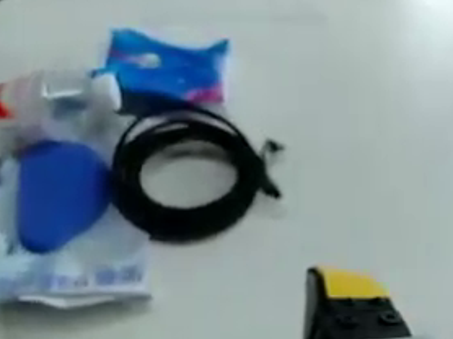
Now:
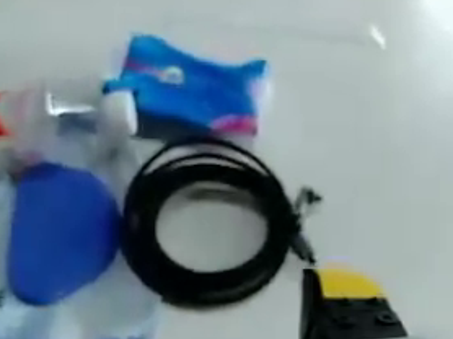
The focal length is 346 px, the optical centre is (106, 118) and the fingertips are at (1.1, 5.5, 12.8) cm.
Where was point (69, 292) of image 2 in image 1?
[69, 238]
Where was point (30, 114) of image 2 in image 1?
[30, 98]
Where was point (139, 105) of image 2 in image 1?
[122, 86]
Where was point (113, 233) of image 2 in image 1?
[104, 189]
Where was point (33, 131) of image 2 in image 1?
[33, 111]
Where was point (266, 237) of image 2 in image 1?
[236, 180]
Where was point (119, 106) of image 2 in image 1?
[105, 87]
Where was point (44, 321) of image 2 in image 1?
[48, 263]
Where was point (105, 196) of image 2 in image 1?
[95, 161]
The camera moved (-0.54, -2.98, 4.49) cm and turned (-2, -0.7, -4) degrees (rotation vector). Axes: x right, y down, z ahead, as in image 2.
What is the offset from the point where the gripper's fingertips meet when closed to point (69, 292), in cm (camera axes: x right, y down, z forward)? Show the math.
Same point in image 1: (69, 238)
Lens distortion: too large to triangulate
Depth ≈ 18.1 cm
Right of the camera ≈ -2.2 cm
Down from the camera ≈ 10.1 cm
From the fingertips = (right, down, depth) − fingertips = (-2.2, 10.1, 18.1) − (1.1, 5.5, 12.8) = (-3.3, 4.6, 5.3) cm
Between the fingers? no
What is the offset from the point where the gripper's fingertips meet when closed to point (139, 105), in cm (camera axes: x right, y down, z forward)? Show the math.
Same point in image 1: (122, 86)
Lens distortion: small
With the camera's turn undone = (122, 86) rotated by (2, 0.7, 4) degrees = (129, 75)
Disparity in y = 75 − 105 = -30 px
Pixels from centre = 75 − 118 = -43 px
Depth = (focal length × move down − pixels from centre × move ahead) ÷ disparity = (346 × (-2.98) − (-43) × 4.49) ÷ (-30) = (-1031.08 − (-193.07)) ÷ (-30) = -838.01 ÷ (-30) = 27.9 cm
Right of the camera = (x − centre x) × depth ÷ focal length = (139 − 106) × 27.9 ÷ 346 = 2.7 cm
Down from the camera = (y − centre y) × depth ÷ focal length = (105 − 118) × 27.9 ÷ 346 = -1.0 cm
From the fingertips = (right, down, depth) − fingertips = (2.7, -1.0, 27.9) − (1.1, 5.5, 12.8) = (1.6, -6.5, 15.1) cm
Between the fingers? no
